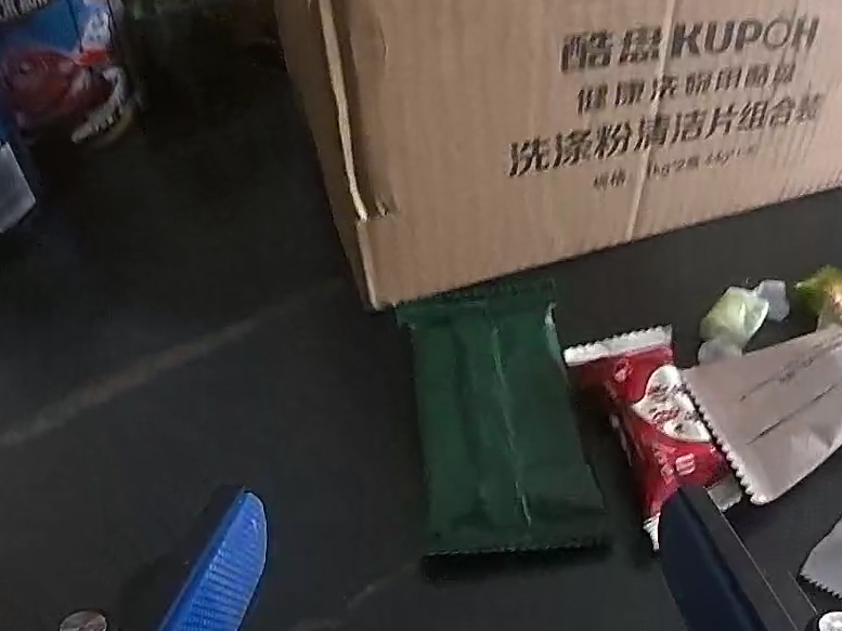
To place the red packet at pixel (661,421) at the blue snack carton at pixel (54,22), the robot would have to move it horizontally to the left in the image.
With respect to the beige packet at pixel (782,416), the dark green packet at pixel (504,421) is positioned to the left in the frame.
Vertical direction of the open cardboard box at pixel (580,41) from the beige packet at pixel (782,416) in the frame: up
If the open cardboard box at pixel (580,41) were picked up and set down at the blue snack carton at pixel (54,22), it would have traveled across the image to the left.
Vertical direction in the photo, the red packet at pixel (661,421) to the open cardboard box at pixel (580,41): up.
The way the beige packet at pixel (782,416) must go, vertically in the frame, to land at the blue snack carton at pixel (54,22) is up.
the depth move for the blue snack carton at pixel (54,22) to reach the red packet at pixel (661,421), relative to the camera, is closer
